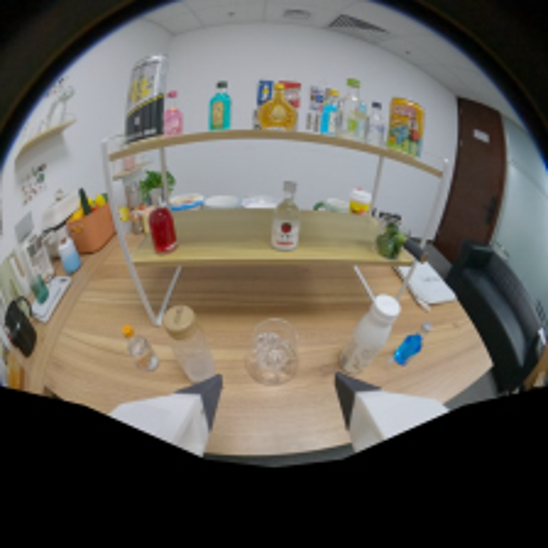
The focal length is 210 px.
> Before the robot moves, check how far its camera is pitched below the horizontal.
38 degrees
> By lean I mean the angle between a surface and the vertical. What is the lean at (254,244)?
89 degrees
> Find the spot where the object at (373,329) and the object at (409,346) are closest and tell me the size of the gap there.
8.4 centimeters
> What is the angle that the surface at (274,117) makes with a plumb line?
0 degrees
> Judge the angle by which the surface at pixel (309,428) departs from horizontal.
0 degrees
